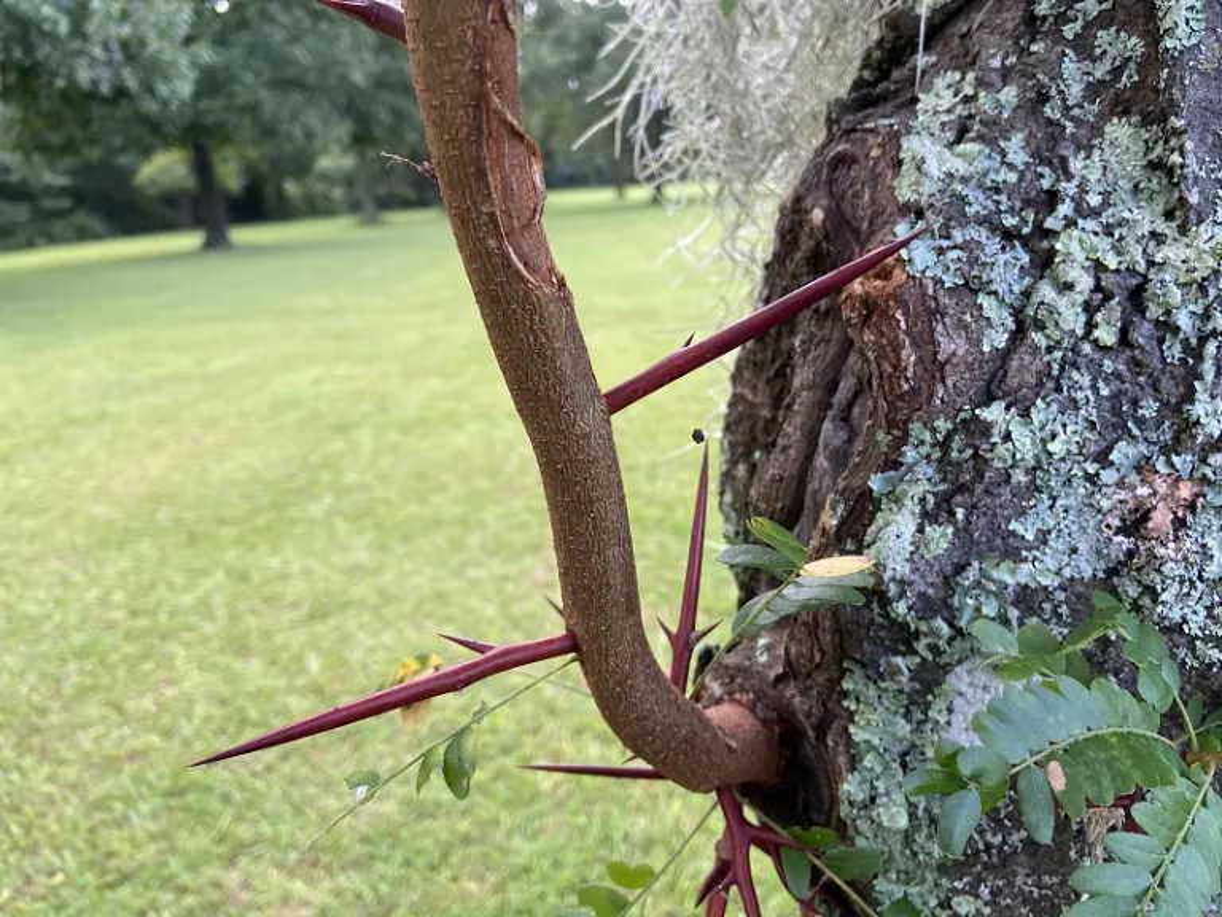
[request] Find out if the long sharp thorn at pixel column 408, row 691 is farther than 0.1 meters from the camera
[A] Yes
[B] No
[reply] [A] Yes
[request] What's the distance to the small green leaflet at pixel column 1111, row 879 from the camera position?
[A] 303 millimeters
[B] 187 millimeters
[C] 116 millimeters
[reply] [A] 303 millimeters
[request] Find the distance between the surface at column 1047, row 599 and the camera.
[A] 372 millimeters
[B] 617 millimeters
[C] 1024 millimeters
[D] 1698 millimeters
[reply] [A] 372 millimeters
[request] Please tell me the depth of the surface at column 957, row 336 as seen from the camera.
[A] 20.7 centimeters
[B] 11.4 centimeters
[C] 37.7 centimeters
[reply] [C] 37.7 centimeters
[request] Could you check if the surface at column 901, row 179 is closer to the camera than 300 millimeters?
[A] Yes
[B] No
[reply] [B] No
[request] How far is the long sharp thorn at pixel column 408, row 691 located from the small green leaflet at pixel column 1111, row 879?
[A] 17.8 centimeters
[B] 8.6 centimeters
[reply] [A] 17.8 centimeters
